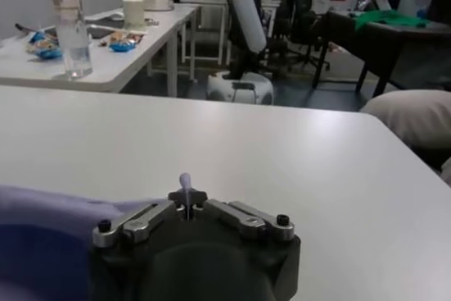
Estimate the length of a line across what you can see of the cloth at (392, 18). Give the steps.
True span ≈ 45.4 cm
Opposite edges: (356, 20), (415, 17)
Apparent span = sqrt((415 - 356)^2 + (20 - 17)^2) = 59 px
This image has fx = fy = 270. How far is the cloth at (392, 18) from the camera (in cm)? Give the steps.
Depth = focal length * true span / apparent span = 270 * 45.4 / 59 = 207.8 cm
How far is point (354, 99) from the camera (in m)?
2.79
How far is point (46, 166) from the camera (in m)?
0.38
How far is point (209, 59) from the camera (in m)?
3.73
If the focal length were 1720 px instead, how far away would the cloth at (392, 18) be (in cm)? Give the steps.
Depth = focal length * true span / apparent span = 1720 * 45.4 / 59 = 1323.5 cm
